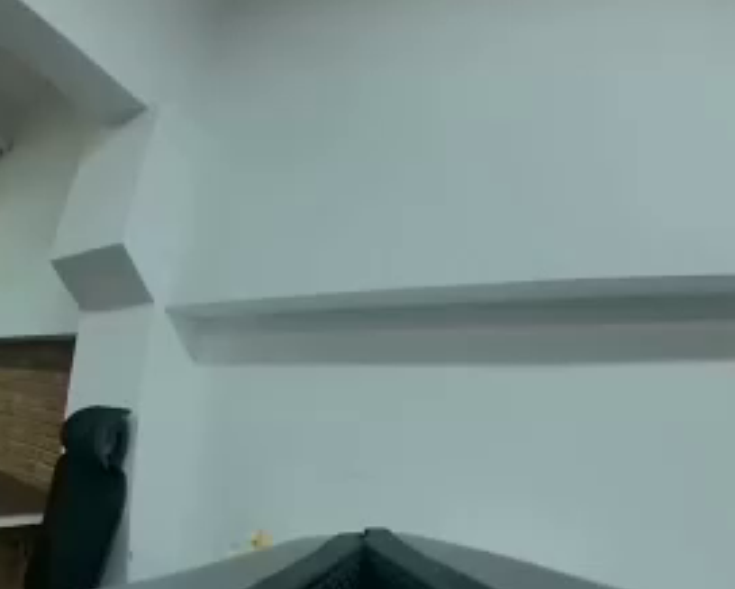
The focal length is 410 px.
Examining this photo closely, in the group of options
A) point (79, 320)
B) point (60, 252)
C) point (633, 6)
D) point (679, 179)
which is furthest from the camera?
point (79, 320)

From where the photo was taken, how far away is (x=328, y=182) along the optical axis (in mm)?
1049

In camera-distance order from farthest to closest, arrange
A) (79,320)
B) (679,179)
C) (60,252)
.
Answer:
(79,320) → (60,252) → (679,179)

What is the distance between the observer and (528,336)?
36.21 inches

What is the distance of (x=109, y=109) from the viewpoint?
48.04 inches

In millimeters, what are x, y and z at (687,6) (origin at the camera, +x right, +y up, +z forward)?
(892, 830, 858)

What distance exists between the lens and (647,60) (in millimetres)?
853

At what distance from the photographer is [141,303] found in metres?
1.14

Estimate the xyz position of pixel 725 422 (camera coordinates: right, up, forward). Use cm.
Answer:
(79.3, -26.6, 70.4)

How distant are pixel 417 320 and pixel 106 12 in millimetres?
1382

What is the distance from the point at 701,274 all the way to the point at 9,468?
107.66 inches

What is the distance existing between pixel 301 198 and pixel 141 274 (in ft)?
1.66

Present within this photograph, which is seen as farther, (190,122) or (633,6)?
(190,122)

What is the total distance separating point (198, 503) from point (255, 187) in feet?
3.12

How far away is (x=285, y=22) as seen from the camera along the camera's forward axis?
53.85 inches

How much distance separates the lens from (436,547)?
92 millimetres

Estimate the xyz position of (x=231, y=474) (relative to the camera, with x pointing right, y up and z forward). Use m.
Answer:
(-0.395, -0.514, 1.071)

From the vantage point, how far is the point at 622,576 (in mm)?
678

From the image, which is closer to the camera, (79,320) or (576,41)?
(576,41)

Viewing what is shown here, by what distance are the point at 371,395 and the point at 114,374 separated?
0.78 meters

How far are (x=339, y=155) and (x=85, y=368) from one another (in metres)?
1.04

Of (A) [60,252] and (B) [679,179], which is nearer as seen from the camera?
(B) [679,179]

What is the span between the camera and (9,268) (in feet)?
5.52
